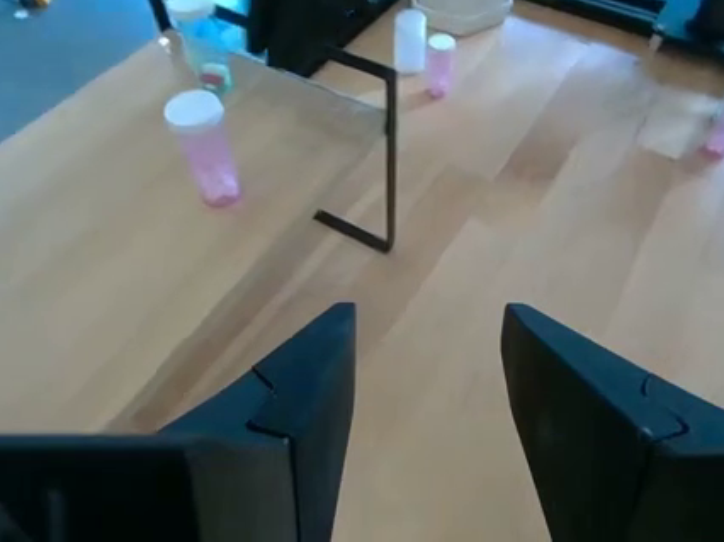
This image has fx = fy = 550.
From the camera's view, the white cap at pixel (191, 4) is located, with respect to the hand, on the left.
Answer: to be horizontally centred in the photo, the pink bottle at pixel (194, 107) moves right.
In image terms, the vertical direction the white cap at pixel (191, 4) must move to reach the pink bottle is down.
